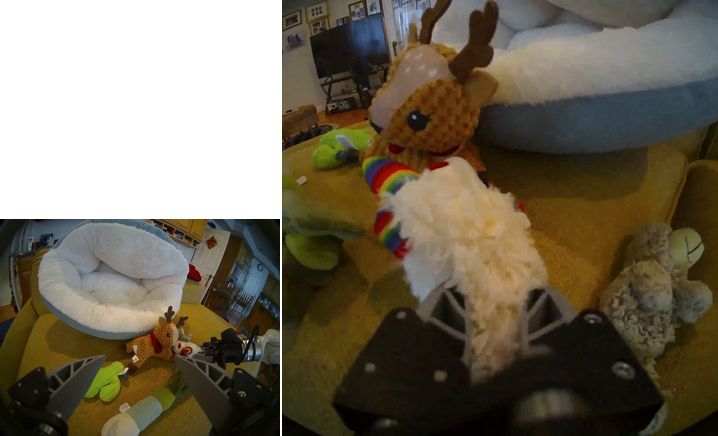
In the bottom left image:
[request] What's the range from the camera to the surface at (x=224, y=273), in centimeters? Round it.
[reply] 259 centimeters
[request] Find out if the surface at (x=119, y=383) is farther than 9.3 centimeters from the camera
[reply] yes
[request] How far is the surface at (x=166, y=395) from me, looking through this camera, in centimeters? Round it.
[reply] 20 centimeters
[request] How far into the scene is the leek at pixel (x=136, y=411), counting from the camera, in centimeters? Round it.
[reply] 17 centimeters
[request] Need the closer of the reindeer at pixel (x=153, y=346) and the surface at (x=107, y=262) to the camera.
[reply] the reindeer at pixel (x=153, y=346)
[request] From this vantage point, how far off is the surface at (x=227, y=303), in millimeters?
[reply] 3147 millimeters
